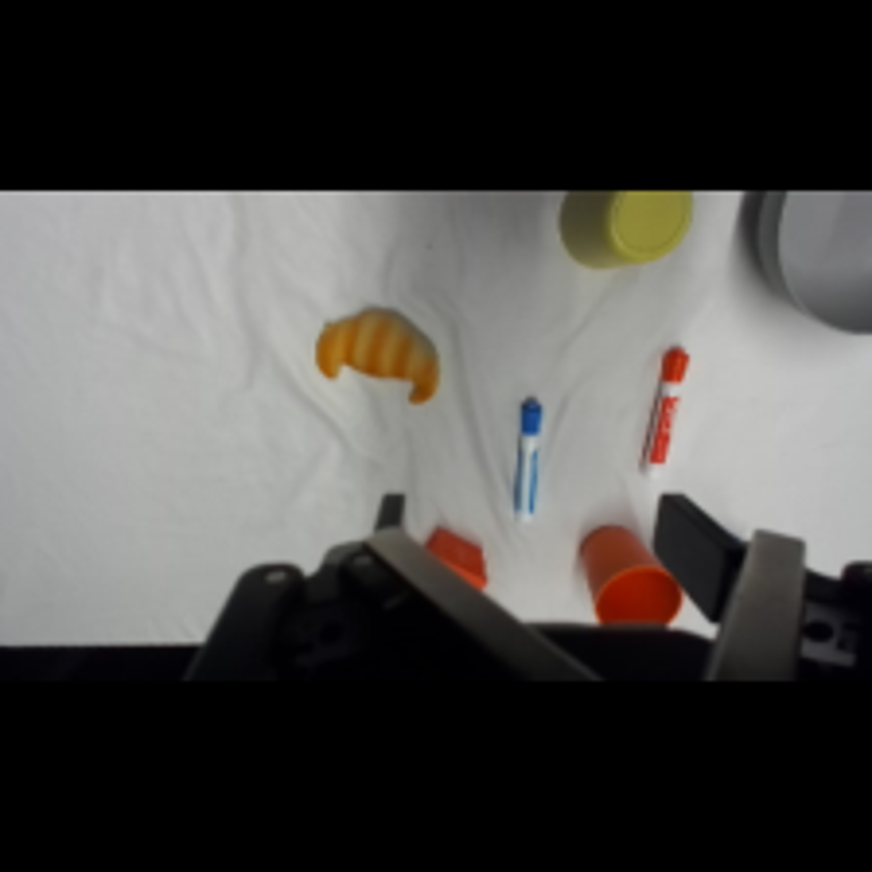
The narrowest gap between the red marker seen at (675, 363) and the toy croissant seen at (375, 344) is 206 mm.
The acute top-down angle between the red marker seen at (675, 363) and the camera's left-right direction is 88 degrees.
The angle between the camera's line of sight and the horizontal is 68 degrees.
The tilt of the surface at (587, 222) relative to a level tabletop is 84 degrees.
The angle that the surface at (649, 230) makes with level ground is 1 degree.
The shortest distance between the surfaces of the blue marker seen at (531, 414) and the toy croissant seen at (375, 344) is 82 mm.
